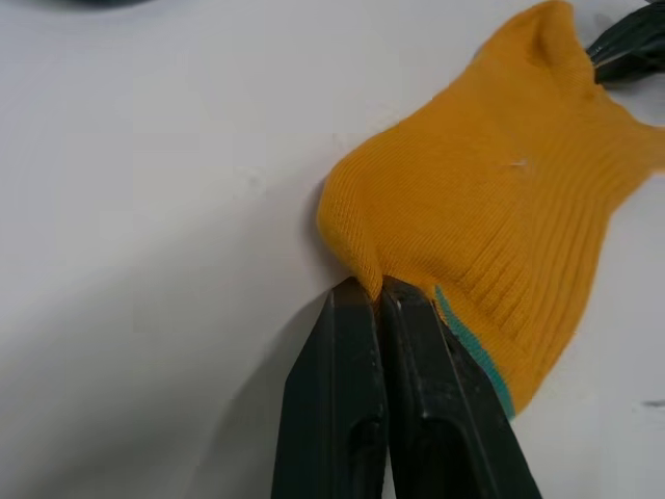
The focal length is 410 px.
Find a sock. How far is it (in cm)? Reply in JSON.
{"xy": [481, 202], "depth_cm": 11.7}
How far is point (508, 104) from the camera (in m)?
0.150
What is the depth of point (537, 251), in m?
0.116
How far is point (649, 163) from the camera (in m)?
0.153
